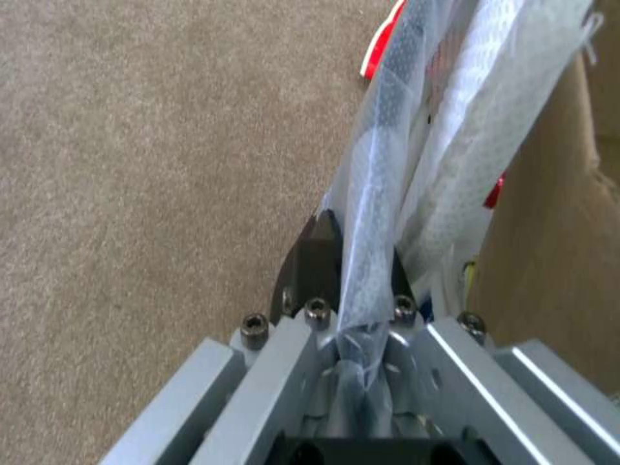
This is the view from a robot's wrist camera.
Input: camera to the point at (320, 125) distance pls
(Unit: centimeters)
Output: In camera coordinates, the point at (320, 125) has a depth of 42.0 cm.
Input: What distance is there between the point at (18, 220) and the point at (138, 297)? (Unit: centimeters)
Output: The actual distance between the point at (18, 220) and the point at (138, 297) is close to 12.7 cm.
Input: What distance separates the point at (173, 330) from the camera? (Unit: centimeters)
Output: From where the picture was taken, the point at (173, 330) is about 30.5 cm away.
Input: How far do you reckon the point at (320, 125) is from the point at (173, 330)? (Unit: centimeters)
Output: The direct distance between the point at (320, 125) and the point at (173, 330) works out to 25.8 cm.
